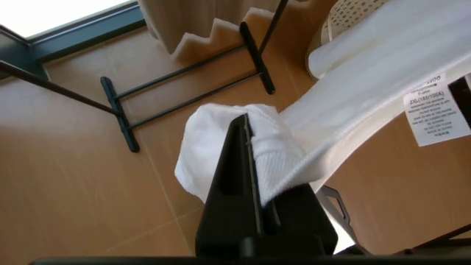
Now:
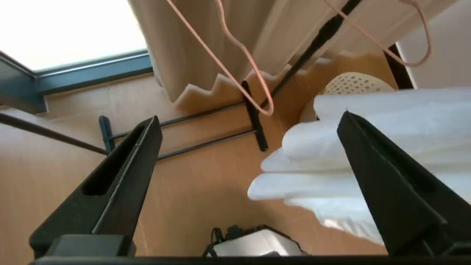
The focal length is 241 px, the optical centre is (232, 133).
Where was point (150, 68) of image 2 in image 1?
[142, 21]
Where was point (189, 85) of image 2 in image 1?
[186, 34]
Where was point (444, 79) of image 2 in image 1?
out of view
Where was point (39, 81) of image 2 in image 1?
[33, 48]
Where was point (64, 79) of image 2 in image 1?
[58, 44]
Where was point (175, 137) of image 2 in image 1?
[179, 90]
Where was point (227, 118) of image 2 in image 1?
[229, 64]
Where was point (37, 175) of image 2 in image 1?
[54, 142]
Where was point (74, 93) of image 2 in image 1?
[72, 58]
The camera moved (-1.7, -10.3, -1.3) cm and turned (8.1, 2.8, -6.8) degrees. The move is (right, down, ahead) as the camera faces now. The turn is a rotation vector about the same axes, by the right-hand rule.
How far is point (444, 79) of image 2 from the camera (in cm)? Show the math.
Same point in image 1: out of view, so can't triangulate
Estimated depth: about 123.2 cm
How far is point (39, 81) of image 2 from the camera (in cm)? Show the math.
Same point in image 1: (33, 48)
Lens distortion: small
Corrected for the turn = (33, 48) rotated by (-8.1, -2.8, 6.8) degrees = (32, 59)
Disparity in y = 59 - 81 = -22 px
Pixels from centre = 59 - 133 = -74 px
Depth = (focal length * move down - pixels from centre * move ahead) / disparity = (241 * (-10.3) - (-74) * (-1.3)) / (-22) = (-2482.3 - 96.2) / (-22) = -2578.5 / (-22) = 117.2 cm
